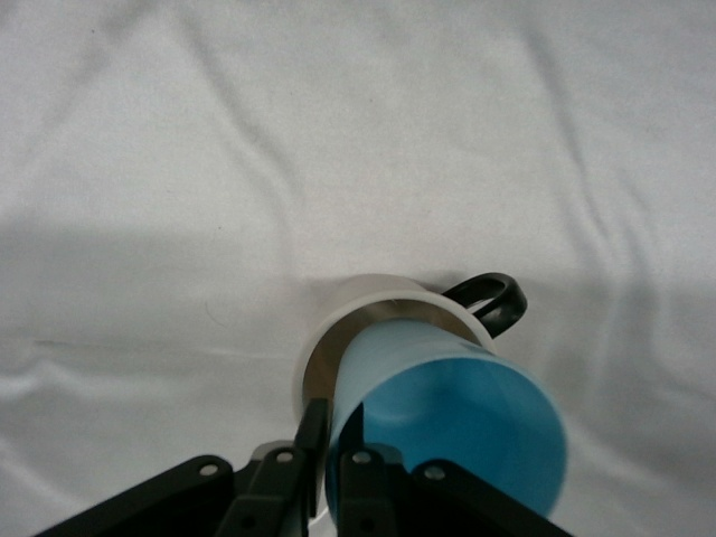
point [265, 473] vs point [604, 310] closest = Point [265, 473].
point [141, 50] depth from viewpoint = 247mm.
distance from point [424, 339] to point [141, 50] = 229mm.
point [424, 339] distance from lens = 174mm.
